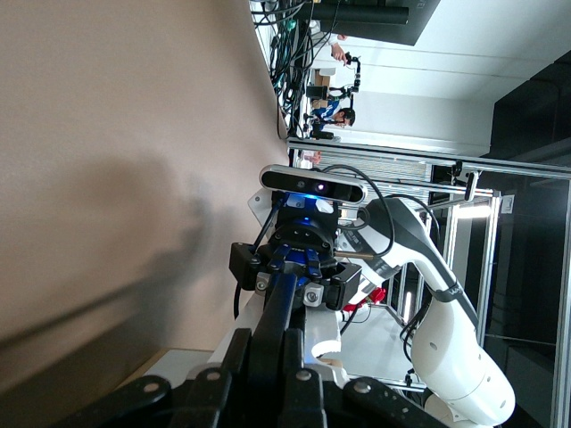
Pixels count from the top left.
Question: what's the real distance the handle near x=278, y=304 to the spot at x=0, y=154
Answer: 17.5 cm

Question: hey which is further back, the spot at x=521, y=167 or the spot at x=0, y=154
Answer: The spot at x=521, y=167

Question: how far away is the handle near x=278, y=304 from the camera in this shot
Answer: 17.1 cm

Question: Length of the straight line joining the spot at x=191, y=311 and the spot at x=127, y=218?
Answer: 24.4 cm

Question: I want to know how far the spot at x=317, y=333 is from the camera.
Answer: 23.1 cm

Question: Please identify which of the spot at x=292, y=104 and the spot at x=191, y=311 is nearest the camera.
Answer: The spot at x=191, y=311

